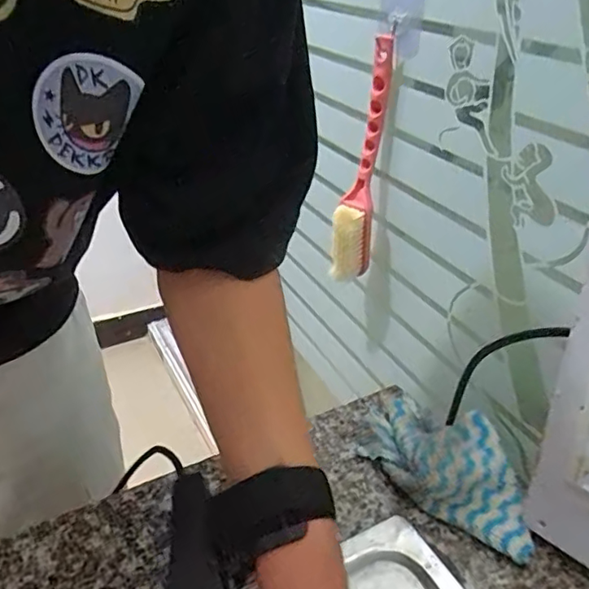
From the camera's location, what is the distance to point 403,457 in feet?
1.320

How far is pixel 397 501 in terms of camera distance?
39.0 cm

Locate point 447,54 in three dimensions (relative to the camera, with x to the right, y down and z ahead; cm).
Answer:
(11.0, -17.3, 39.9)

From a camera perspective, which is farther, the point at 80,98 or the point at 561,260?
the point at 561,260

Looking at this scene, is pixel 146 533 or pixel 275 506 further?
pixel 146 533

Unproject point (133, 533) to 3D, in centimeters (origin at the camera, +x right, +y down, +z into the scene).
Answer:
(-10.6, 15.7, 36.6)

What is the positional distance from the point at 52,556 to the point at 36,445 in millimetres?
187

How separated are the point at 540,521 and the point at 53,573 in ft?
1.001

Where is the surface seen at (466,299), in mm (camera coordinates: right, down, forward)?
(138, 4, 445)

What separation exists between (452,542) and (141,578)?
19.9 centimetres

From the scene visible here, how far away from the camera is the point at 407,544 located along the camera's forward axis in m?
0.352

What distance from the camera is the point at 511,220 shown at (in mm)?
384

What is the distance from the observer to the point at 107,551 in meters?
0.355

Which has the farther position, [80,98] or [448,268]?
[448,268]

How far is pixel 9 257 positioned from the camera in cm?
28.8

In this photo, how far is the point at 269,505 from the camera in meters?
0.277

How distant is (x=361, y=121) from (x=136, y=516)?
37.3cm

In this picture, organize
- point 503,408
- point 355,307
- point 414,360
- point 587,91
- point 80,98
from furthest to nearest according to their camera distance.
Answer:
point 355,307 > point 414,360 > point 503,408 > point 587,91 > point 80,98

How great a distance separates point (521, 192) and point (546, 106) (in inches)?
2.23

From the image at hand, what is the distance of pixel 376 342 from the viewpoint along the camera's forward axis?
1.924ft

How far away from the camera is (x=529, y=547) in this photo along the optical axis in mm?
350

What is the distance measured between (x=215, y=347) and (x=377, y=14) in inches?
12.33

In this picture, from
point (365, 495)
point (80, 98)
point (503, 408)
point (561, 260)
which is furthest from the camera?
point (503, 408)
